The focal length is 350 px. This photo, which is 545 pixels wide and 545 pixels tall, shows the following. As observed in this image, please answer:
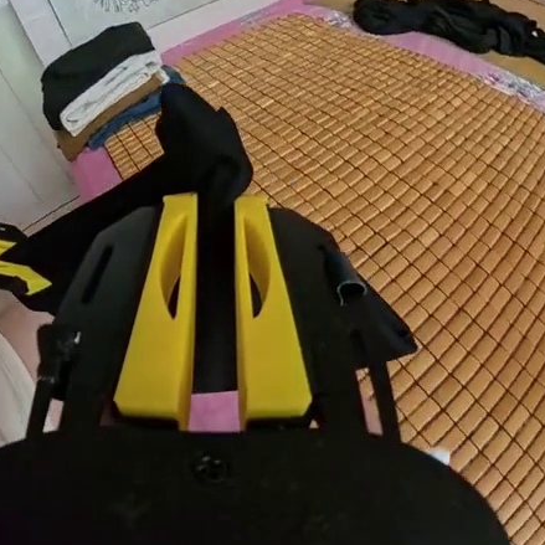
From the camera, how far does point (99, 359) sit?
0.066 meters

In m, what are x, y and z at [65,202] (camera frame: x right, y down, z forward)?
(-0.997, -0.304, 1.456)

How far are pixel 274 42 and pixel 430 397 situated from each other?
43.29 inches

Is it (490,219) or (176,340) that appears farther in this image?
(490,219)

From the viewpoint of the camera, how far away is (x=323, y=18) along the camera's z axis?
3.490ft

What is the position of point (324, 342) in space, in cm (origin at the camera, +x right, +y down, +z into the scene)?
(1.1, 1.5, 7.7)

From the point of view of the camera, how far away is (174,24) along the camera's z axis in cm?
102.9

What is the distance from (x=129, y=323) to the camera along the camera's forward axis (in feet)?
0.240

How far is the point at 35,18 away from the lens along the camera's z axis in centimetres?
74.6

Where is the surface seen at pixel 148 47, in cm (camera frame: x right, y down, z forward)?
(-31.0, -57.1, 72.6)

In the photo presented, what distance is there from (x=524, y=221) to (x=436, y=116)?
0.329m

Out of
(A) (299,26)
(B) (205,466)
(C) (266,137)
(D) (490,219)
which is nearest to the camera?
(B) (205,466)

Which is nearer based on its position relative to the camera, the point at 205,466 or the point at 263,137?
the point at 205,466

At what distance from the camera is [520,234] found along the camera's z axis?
557 mm

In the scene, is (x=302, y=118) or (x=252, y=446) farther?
(x=302, y=118)

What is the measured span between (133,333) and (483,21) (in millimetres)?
1336

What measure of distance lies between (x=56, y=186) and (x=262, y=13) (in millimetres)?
1211

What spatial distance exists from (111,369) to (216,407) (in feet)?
1.512

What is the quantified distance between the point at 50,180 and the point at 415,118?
147.8cm

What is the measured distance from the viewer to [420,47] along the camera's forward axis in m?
0.891

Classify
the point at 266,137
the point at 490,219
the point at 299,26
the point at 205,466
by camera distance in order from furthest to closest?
the point at 299,26, the point at 266,137, the point at 490,219, the point at 205,466

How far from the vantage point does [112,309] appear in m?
0.074

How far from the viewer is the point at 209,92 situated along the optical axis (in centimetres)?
87.5
